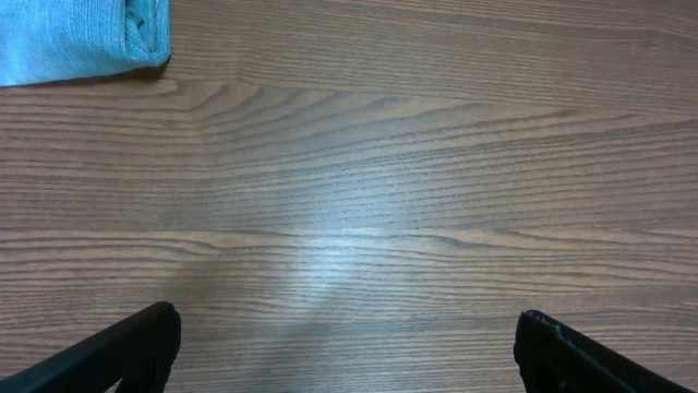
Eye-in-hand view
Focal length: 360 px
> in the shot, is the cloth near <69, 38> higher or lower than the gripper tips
In the shot, the cloth near <69, 38> appears higher than the gripper tips.
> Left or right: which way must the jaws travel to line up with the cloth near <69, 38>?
Left, no doubt.
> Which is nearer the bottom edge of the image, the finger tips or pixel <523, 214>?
The finger tips are closer to the bottom edge than pixel <523, 214>.
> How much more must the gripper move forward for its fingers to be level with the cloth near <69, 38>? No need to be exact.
About 18 cm.
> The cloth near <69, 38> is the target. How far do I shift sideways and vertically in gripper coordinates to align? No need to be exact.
You'd move 19 cm to the left and 6 cm up.
